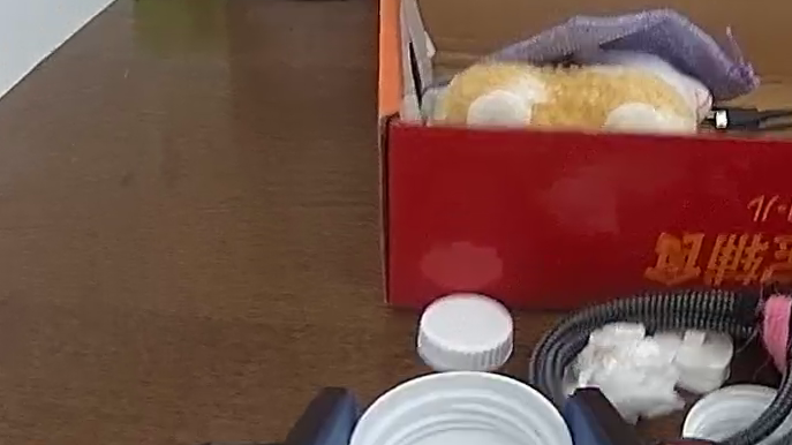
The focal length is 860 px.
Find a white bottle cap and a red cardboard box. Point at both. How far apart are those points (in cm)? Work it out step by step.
White bottle cap: at (467, 332), depth ≈ 26.5 cm
Red cardboard box: at (530, 218), depth ≈ 26.7 cm
Offset in the image plane ≈ 4.0 cm
Depth offset = 26.7 - 26.5 = 0.2 cm
Straight-line distance = √(offset in the image plane² + depth offset²) = √(4.0² + 0.2²) = 4.0 cm
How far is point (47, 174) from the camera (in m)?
0.36
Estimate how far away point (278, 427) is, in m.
0.24
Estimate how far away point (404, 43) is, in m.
0.33
